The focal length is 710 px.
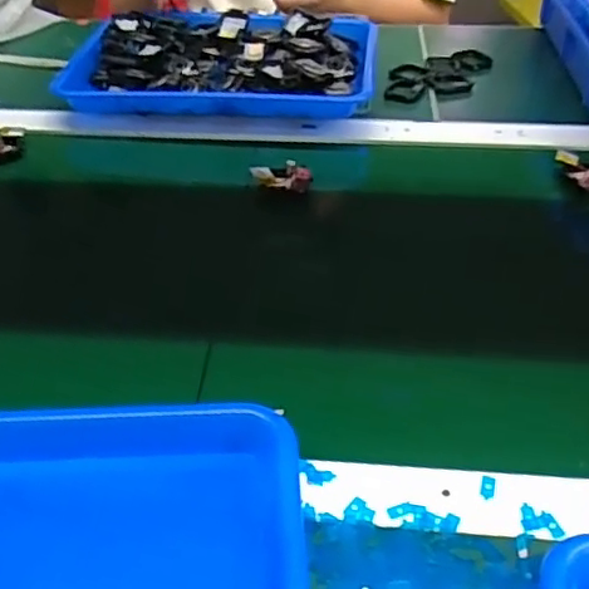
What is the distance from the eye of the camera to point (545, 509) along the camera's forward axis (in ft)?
1.282

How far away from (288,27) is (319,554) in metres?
0.649

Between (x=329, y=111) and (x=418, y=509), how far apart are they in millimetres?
444

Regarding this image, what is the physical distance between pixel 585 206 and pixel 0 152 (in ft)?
1.799

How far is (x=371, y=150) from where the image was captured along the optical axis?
73.7 cm

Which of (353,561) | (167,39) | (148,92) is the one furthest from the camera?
(167,39)

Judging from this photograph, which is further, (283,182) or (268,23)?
(268,23)

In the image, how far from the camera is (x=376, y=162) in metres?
0.741

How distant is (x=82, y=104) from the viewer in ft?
2.392

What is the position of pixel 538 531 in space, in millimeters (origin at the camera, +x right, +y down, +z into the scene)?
(131, 128, 381)

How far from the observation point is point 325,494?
398 mm

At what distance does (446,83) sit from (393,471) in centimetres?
52.2

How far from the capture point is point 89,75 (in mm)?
769

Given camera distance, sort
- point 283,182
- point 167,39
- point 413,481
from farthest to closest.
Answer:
point 167,39 > point 283,182 > point 413,481

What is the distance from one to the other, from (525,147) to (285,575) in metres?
0.489

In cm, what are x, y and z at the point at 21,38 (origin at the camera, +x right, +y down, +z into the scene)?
(-34.9, -32.8, 91.5)

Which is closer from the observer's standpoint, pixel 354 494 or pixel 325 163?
pixel 354 494

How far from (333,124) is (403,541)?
465 mm

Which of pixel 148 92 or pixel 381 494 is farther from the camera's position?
pixel 148 92

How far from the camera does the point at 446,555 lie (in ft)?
1.218

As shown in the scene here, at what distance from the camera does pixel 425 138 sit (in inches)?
28.28

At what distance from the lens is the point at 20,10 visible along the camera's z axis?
36.38 inches

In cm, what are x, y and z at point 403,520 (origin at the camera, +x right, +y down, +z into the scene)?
(6.0, 12.4, 38.5)
